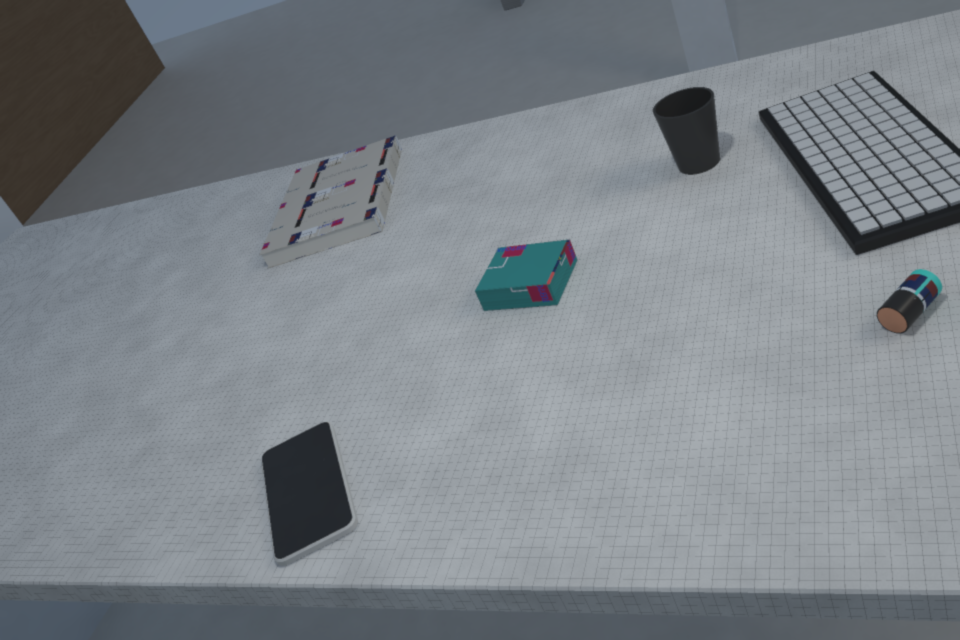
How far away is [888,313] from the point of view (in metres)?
0.703

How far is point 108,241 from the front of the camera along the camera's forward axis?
1.529m

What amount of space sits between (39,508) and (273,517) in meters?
0.327

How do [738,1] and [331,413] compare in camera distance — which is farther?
[738,1]

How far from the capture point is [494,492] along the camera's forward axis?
0.735 m

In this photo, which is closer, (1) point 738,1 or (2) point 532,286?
(2) point 532,286

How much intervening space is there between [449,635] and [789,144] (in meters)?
0.958

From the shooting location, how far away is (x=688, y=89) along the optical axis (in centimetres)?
100.2

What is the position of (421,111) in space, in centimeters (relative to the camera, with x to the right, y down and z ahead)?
(-21.9, -77.9, 344.1)

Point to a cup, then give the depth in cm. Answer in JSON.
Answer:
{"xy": [690, 129], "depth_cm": 96.7}

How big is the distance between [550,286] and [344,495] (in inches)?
11.04

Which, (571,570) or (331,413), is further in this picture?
(331,413)

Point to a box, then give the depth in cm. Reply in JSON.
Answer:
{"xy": [527, 275], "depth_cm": 91.7}

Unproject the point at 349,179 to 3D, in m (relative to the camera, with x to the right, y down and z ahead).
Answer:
(-0.184, -0.198, 1.295)

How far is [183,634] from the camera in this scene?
1.727 metres

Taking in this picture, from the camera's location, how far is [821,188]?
2.867 feet

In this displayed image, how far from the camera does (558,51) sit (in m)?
3.408

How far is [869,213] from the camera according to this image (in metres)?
0.817

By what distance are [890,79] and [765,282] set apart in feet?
1.190
